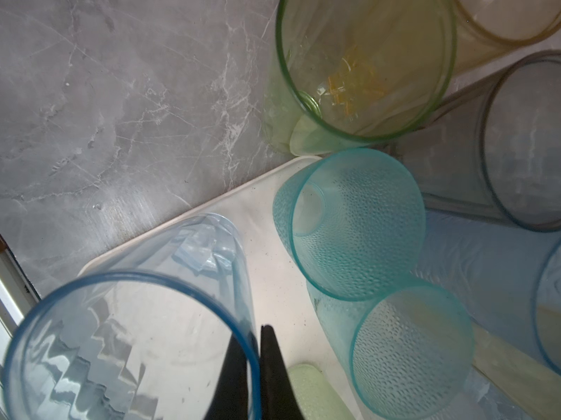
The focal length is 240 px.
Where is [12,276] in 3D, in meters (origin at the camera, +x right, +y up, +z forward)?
(-0.249, -0.058, 0.198)

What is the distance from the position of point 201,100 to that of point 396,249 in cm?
20.1

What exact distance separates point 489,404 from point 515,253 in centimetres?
29.5

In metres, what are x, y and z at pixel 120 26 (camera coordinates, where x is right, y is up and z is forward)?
(-0.147, 0.158, 0.199)

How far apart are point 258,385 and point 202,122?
0.21 metres

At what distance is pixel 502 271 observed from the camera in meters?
0.15

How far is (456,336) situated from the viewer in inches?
6.10

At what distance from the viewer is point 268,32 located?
228 millimetres

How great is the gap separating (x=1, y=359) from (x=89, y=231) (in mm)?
140

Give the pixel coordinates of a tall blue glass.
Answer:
(185,247)

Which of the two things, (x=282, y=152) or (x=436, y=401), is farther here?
(x=282, y=152)

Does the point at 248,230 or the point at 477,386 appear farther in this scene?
the point at 477,386

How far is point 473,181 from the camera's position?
12.6cm

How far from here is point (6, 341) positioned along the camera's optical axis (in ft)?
0.66

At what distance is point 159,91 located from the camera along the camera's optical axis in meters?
0.21

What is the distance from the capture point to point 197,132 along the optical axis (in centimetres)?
22.1

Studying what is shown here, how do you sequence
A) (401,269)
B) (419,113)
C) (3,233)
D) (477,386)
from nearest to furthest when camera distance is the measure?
(419,113), (401,269), (3,233), (477,386)

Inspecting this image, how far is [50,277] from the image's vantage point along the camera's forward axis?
20.2 cm
